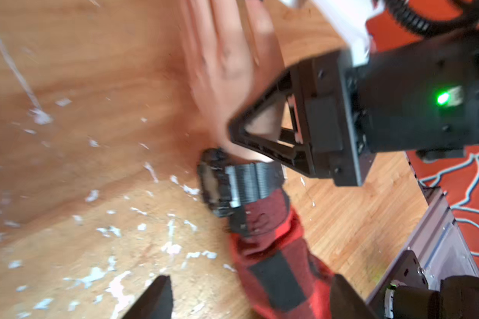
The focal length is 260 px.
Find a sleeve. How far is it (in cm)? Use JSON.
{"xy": [286, 278], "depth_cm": 21.5}
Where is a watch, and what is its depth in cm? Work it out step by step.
Position in the image: (235, 185)
Edges: (199, 177), (270, 194)
Size in pixels = sqrt((270 - 199)**2 + (194 - 177)**2) = 73 px
True size ~ 6.1 cm
Distance = focal length * true size / size in pixels = 260 * 6.1 / 73 = 21.7 cm
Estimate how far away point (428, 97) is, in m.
0.130
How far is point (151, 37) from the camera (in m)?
0.296
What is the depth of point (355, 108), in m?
0.148
